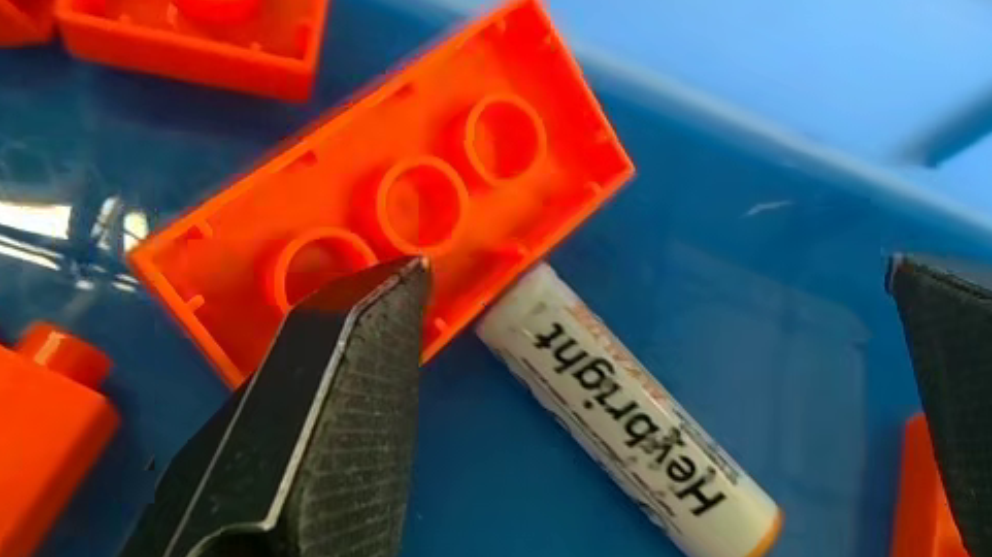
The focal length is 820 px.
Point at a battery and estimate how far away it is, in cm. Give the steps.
Location: (547, 337)
Edge pixels: (597, 460), (667, 393)
Size in pixels = √((667 − 597)² + (460 − 393)²) = 97 px
Physical size ≈ 1.4 cm
Depth = focal length × physical size ÷ size in pixels = 820 × 1.4 ÷ 97 = 11.8 cm
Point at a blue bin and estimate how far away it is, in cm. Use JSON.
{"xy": [854, 54], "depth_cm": 12.8}
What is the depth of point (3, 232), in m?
0.10
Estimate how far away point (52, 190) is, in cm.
10.4
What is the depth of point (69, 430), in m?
0.08
